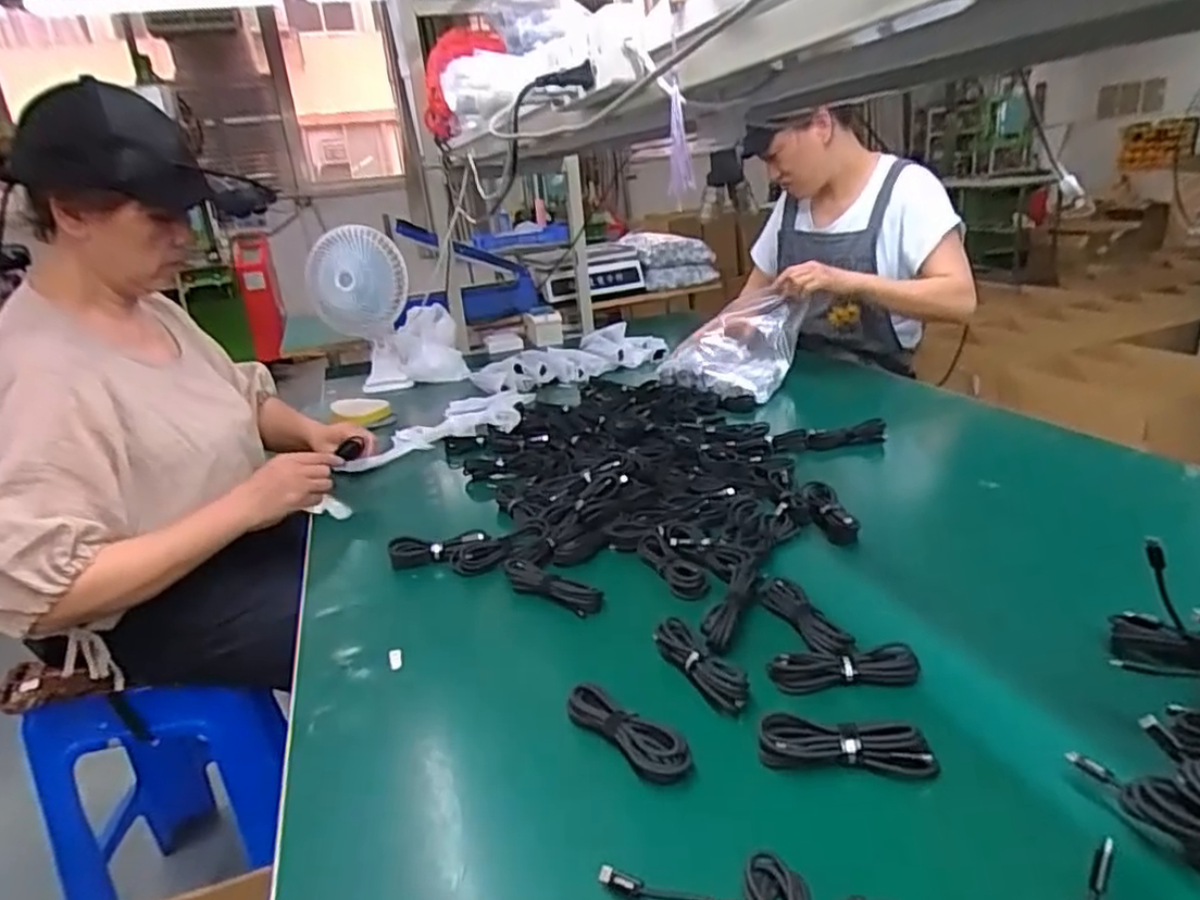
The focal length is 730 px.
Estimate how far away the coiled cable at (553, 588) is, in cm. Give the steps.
Endpoints: (504, 570), (602, 606)
True size ~ 10.4 cm
Size in the image = sqrt((602 - 504)**2 + (606 - 570)**2) = 104 px
Distance from the camera = focal length * true size / size in the image = 730 * 10.4 / 104 = 73.0 cm
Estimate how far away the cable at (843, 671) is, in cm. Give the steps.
Endpoints: (767, 675), (919, 662)
True size ~ 11.9 cm
Size in the image = sqrt((919 - 767)**2 + (675 - 662)**2) = 153 px
Distance from the camera = focal length * true size / size in the image = 730 * 11.9 / 153 = 56.8 cm
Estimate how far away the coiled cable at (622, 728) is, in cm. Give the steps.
Endpoints: (566, 701), (690, 773)
True size ~ 10.3 cm
Size in the image = sqrt((690 - 566)**2 + (773 - 701)**2) = 143 px
Distance from the camera = focal length * true size / size in the image = 730 * 10.3 / 143 = 52.6 cm
